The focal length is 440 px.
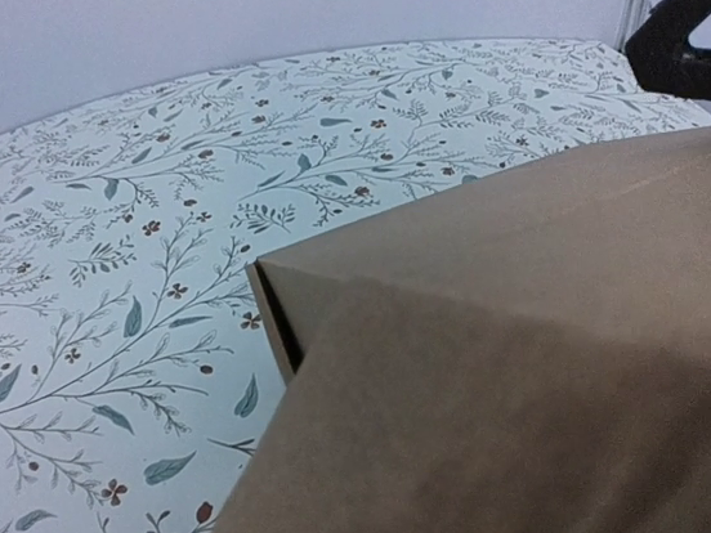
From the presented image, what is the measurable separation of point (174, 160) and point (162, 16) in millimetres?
254

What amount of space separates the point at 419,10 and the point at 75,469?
65.6cm

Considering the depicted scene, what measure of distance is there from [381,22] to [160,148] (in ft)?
1.185

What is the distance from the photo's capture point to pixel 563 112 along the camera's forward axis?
43.7cm

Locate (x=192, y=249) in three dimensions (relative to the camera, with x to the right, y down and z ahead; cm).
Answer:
(-12.1, -1.3, 31.1)

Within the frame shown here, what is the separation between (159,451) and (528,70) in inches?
23.08

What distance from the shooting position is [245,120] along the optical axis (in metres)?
0.438

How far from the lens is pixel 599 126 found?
419 mm

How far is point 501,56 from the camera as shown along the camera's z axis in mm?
552

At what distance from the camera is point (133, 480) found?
0.196 metres

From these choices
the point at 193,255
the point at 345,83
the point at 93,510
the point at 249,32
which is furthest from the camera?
the point at 249,32

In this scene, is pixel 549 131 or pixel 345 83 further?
pixel 345 83

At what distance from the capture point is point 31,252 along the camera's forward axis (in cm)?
31.9

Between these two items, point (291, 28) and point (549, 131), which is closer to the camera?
point (549, 131)

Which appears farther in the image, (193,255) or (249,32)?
(249,32)

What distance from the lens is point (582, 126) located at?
41.6 centimetres

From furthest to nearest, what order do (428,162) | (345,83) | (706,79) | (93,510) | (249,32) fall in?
(249,32), (345,83), (428,162), (93,510), (706,79)

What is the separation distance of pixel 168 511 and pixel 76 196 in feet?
1.054

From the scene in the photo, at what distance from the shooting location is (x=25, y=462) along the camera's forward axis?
0.642 feet

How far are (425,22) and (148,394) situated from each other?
596mm

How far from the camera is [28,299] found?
0.282 m

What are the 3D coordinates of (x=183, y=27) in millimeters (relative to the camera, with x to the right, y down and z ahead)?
(-231, -319, 498)

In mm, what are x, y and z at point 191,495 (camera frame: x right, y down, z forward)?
(-83, 117, 193)
